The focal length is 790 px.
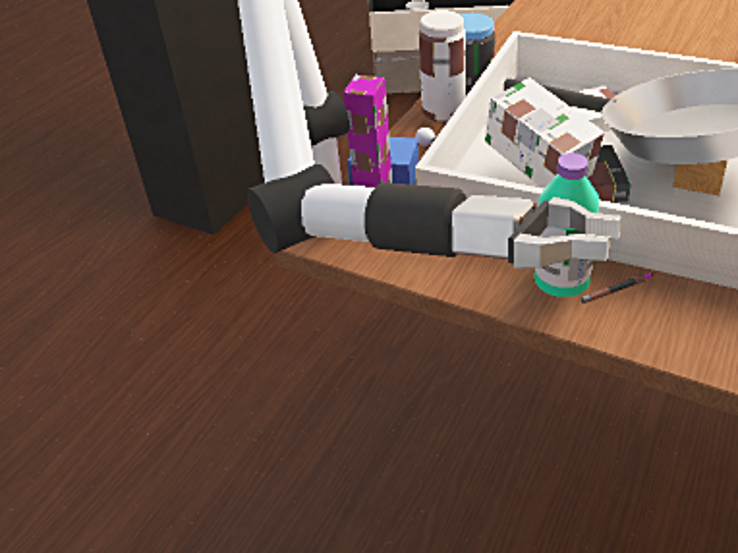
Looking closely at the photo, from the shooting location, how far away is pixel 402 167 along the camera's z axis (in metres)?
1.007

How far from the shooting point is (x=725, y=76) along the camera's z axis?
3.344 ft

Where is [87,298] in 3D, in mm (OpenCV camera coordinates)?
(-762, 56, 2263)

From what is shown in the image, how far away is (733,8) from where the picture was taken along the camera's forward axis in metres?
1.387

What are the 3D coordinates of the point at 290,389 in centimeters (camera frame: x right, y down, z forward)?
(-18.4, 26.7, 196.1)

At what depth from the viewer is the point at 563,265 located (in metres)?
0.844

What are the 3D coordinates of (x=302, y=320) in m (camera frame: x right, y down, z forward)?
(-0.172, 0.112, 2.130)

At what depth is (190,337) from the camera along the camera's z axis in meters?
2.120

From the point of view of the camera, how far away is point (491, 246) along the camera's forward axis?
1.740 feet

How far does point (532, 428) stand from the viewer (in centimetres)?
181.1

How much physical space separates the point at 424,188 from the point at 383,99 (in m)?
0.397

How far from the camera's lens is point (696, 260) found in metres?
0.859

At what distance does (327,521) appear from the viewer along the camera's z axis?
1.697 metres

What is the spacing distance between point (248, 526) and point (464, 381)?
58.1 centimetres

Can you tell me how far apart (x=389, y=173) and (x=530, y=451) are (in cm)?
98.1
